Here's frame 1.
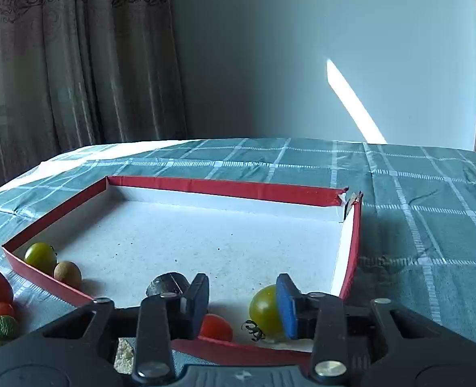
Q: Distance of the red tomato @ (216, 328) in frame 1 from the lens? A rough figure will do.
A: 164 mm
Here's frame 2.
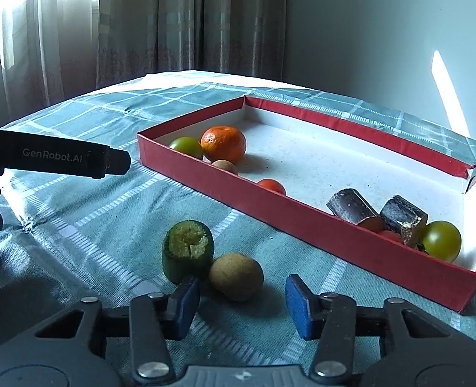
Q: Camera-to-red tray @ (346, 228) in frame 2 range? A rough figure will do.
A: 176 mm
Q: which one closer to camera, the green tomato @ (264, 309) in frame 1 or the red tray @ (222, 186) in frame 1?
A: the green tomato
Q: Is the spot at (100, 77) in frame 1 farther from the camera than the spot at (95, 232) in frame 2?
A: yes
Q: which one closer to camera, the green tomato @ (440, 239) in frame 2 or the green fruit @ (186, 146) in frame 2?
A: the green tomato
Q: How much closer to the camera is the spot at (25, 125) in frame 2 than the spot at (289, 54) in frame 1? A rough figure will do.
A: 599 mm
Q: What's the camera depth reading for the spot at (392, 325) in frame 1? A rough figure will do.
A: 67 mm
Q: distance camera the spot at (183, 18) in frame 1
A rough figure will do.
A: 1184 mm
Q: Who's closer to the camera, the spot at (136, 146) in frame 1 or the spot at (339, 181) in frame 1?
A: the spot at (339, 181) in frame 1
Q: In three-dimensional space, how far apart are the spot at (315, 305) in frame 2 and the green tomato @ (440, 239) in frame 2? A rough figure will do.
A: 140 mm
